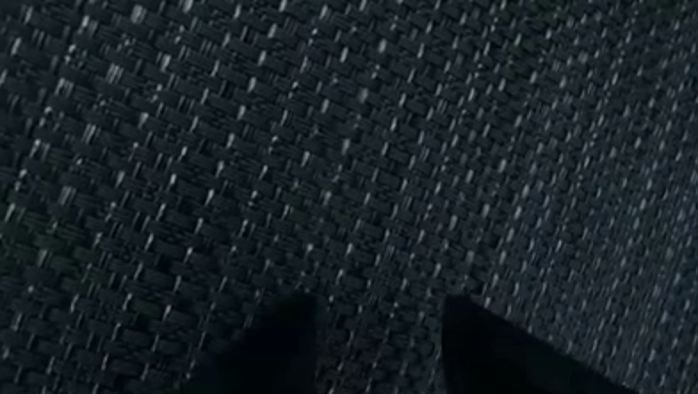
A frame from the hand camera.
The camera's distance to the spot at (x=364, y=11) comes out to 11 cm.
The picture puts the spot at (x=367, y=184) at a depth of 11 cm.
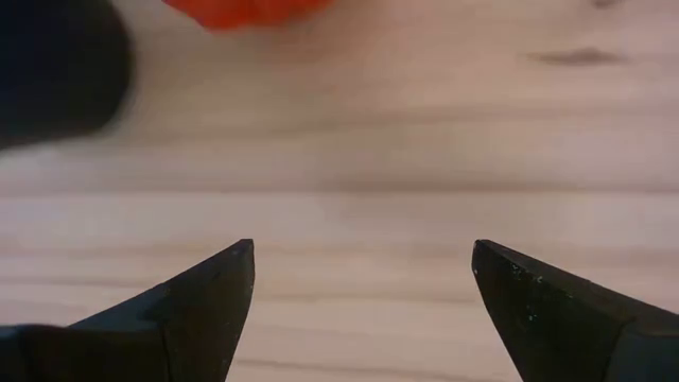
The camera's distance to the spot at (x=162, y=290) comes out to 7 cm.
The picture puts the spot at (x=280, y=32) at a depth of 17 cm.
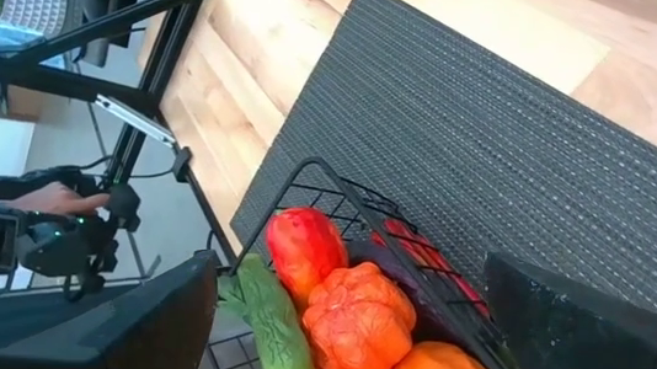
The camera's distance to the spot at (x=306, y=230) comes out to 30 cm.
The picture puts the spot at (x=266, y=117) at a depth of 54 cm.
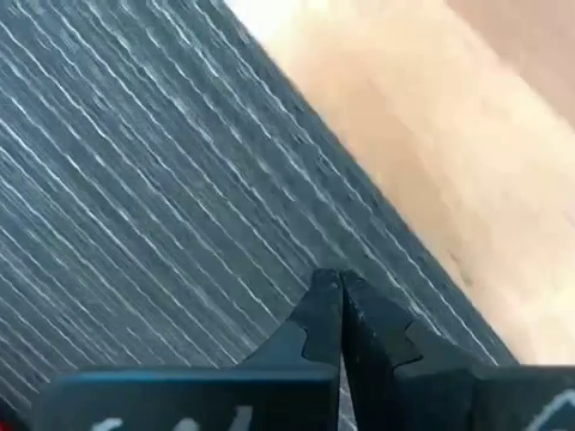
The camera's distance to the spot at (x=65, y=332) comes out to 15 cm.
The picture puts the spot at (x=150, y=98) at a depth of 12 cm.
